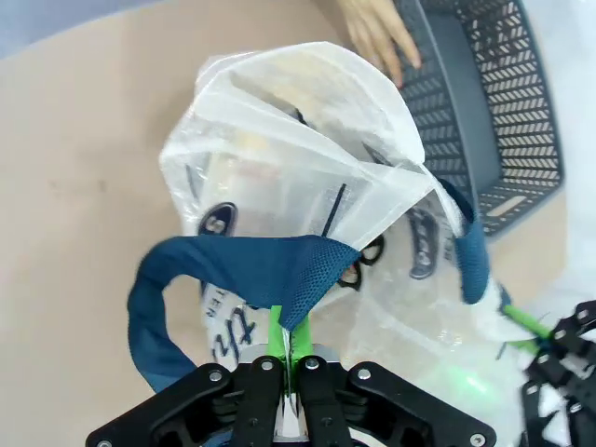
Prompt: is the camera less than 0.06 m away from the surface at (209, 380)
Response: No

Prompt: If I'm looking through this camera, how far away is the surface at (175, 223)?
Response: Approximately 0.337 m

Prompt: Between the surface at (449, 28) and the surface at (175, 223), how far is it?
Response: Approximately 0.490 m

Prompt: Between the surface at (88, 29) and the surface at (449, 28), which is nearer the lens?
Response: The surface at (88, 29)

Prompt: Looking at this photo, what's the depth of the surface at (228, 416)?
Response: Approximately 0.097 m

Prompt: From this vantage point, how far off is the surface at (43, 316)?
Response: Approximately 0.294 m

